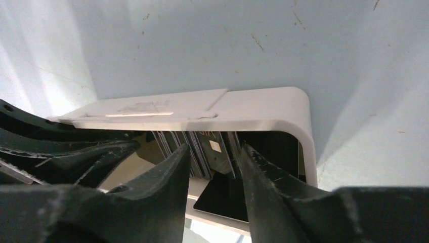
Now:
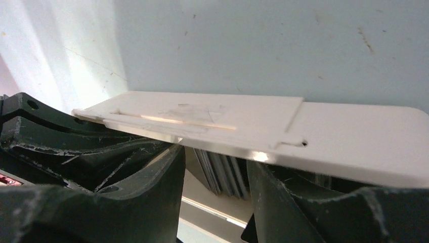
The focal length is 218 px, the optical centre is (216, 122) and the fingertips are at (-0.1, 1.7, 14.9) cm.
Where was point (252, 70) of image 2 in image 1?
[190, 71]
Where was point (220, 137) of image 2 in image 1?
[160, 120]
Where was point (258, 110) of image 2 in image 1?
[193, 100]
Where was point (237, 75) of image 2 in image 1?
[180, 76]
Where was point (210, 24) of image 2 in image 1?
[155, 38]
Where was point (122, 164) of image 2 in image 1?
[92, 166]
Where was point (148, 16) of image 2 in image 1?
[107, 36]
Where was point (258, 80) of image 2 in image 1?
[196, 78]
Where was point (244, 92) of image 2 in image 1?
[186, 90]
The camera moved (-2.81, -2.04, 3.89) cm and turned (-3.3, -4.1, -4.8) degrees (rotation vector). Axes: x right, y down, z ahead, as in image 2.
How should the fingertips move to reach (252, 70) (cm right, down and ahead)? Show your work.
Match in image 1: (190, 71)
Lens distortion: small
Without the rotation = (190, 71) rotated by (3.3, 4.1, 4.8) degrees = (210, 57)
Disparity in x = 210 − 252 = -42 px
Pixels from centre = 210 − 216 = -6 px
Depth = (focal length × move right − pixels from centre × move ahead) / disparity = (218 × (-2.81) − (-6) × 3.89) / (-42) = (-612.58 − (-23.34)) / (-42) = -589.24 / (-42) = 14.0 cm
Right of the camera = (x − centre x) × depth / focal length = (252 − 216) × 14.0 / 218 = 2.3 cm
Down from the camera = (y − centre y) × depth / focal length = (70 − 122) × 14.0 / 218 = -3.3 cm
Offset = (right, down, depth) − fingertips = (2.3, -3.3, 14.0) − (-0.1, 1.7, 14.9) = (2.4, -5.0, -0.9) cm
Would the fingertips close on that exact spot? no
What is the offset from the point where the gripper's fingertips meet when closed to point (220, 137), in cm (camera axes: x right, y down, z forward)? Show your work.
Match in image 1: (160, 120)
Lens distortion: small
Without the rotation = (160, 120) rotated by (3.3, 4.1, 4.8) degrees = (177, 104)
Disparity in x = 177 − 220 = -43 px
Pixels from centre = 177 − 216 = -39 px
Depth = (focal length × move right − pixels from centre × move ahead) / disparity = (218 × (-2.81) − (-39) × 3.89) / (-43) = (-612.58 − (-151.71)) / (-43) = -460.87 / (-43) = 10.7 cm
Right of the camera = (x − centre x) × depth / focal length = (220 − 216) × 10.7 / 218 = 0.2 cm
Down from the camera = (y − centre y) × depth / focal length = (137 − 122) × 10.7 / 218 = 0.7 cm
Offset = (right, down, depth) − fingertips = (0.2, 0.7, 10.7) − (-0.1, 1.7, 14.9) = (0.3, -1.0, -4.2) cm
Would the fingertips close on that exact spot? no
